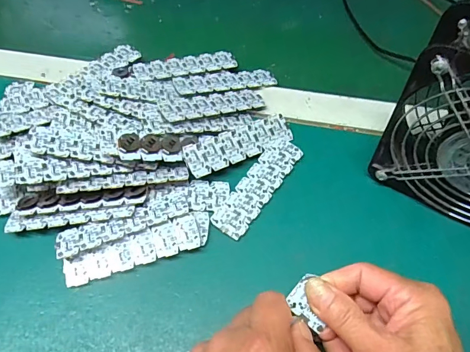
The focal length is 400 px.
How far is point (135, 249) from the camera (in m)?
0.306
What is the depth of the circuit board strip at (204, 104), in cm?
38.0
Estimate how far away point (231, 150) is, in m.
0.357
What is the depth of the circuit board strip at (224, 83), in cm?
40.6
